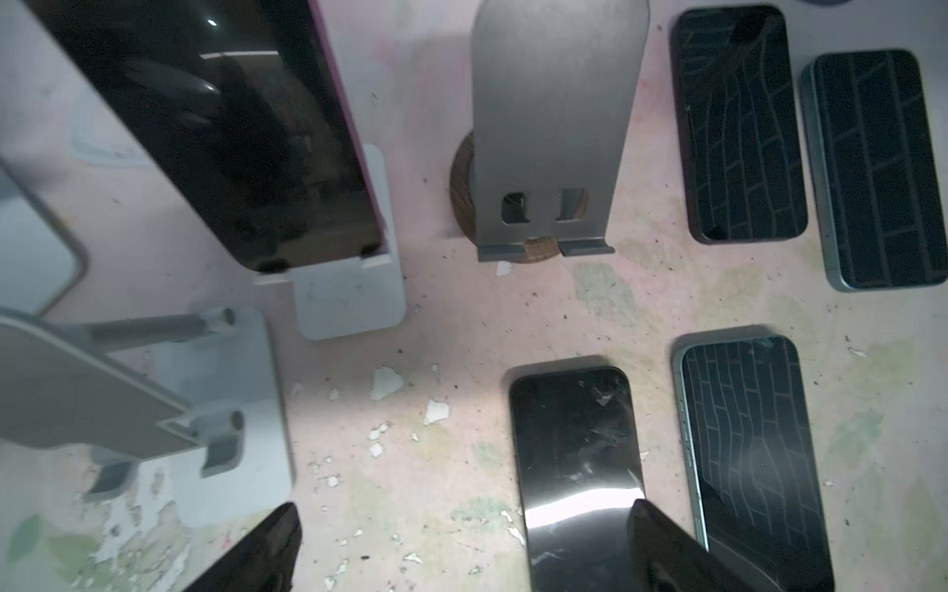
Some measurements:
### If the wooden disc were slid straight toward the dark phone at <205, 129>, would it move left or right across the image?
left

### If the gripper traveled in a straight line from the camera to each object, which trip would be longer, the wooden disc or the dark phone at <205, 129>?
the wooden disc

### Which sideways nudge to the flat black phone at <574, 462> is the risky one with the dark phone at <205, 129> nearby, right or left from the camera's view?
left

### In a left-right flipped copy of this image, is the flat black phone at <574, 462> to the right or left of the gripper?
left

